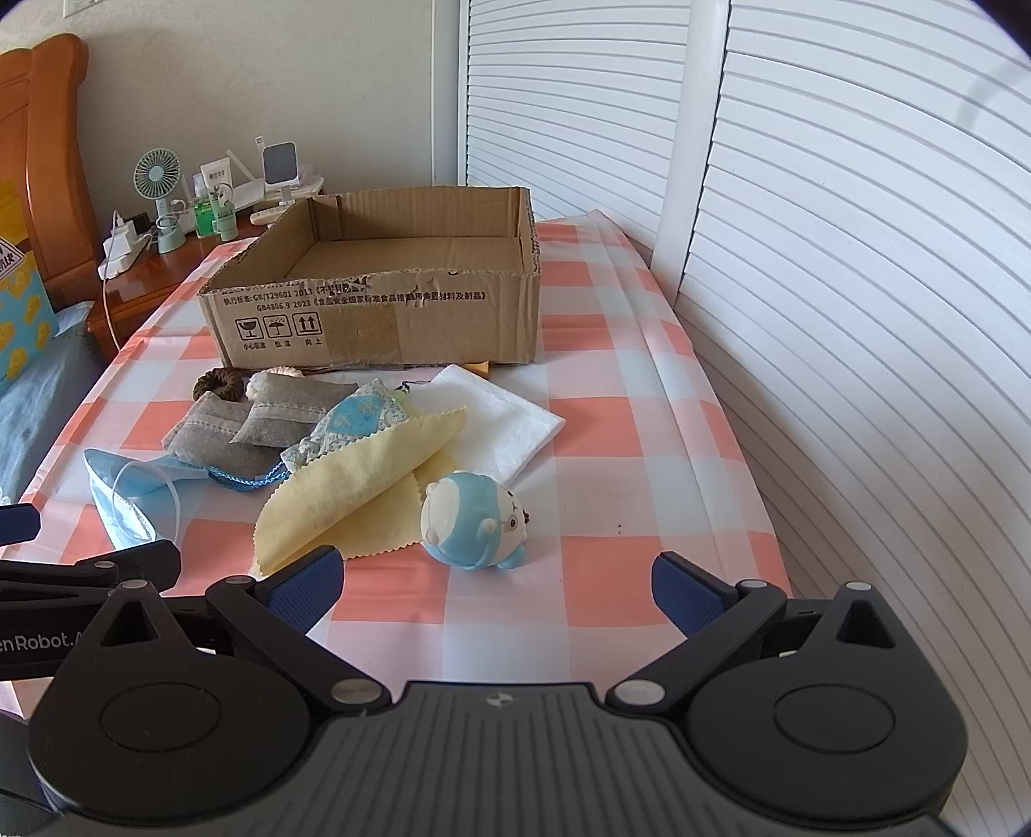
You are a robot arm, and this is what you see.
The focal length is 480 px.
Operator: Keeping the blue face mask where it is, which way must the empty cardboard box seen at (381, 316) be moved to reach it, right or left?
Robot: Left
Operator: Is the yellow cloth seen at (361, 490) to the right of the blue face mask or to the left of it, in the image?
Robot: Right
Operator: For the blue face mask to end up at the white cloth seen at (503, 425), does it shift right or left?
Robot: Right
Operator: Is the round blue toy narrow enough to be grasped by fingers that can open only to 1 inch?
Robot: No
Operator: Using the round blue toy as the origin, is the empty cardboard box seen at (381, 316) up or down along the image's vertical axis?
Robot: Up
Operator: In the wrist camera image, does the blue face mask need to be moved right or left to be at the patterned blue sachet?
Robot: Right
Operator: Relative to the round blue toy, is the empty cardboard box seen at (381, 316) closer to or farther from the camera?
Robot: Farther
